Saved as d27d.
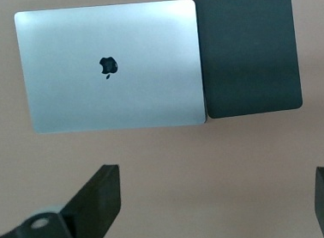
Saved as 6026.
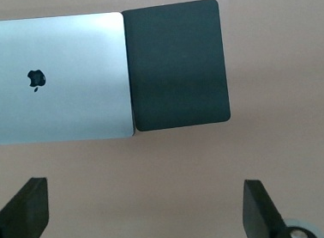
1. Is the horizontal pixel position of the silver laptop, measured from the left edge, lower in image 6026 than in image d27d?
yes
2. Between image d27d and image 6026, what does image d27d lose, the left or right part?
right
